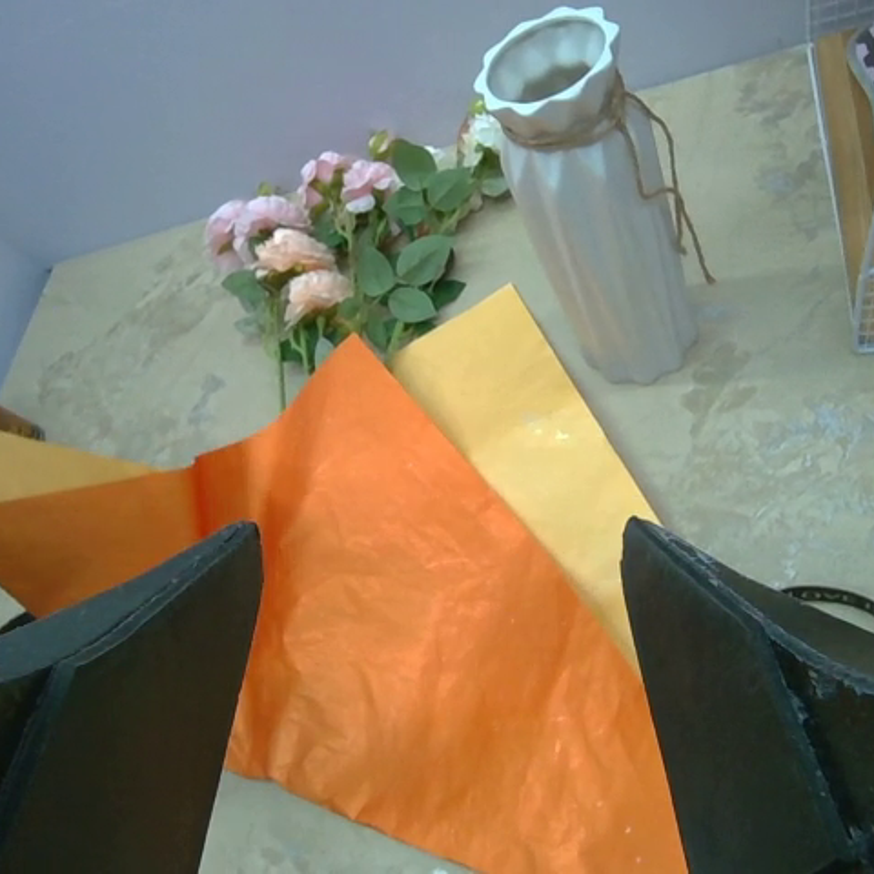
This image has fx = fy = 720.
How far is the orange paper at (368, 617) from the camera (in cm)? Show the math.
Physical span ≈ 26.3 cm
Endpoints: (239, 770), (483, 483)
Span in the image = √((483 − 239)² + (770 − 483)²) = 377 px
Distance from the camera = focal length × physical span / span in the image = 720 × 26.3 / 377 = 50.2 cm
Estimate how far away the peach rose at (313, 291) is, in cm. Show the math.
Physical span ≈ 5.4 cm
Endpoints: (288, 304), (344, 277)
Span in the image = √((344 − 288)² + (304 − 277)²) = 62 px
Distance from the camera = focal length × physical span / span in the image = 720 × 5.4 / 62 = 62.7 cm
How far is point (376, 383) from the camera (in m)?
0.568
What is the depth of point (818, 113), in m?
0.548
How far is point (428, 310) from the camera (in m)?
0.607
